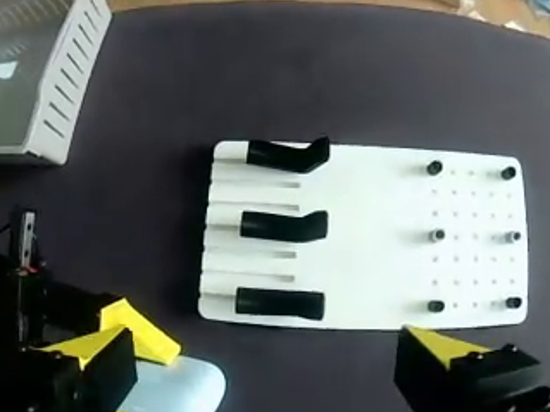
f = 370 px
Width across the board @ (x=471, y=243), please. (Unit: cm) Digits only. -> 15.8
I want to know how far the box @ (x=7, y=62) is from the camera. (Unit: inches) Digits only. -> 15.8
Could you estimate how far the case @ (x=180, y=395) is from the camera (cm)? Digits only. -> 14.2
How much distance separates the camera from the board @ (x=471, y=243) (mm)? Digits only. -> 289
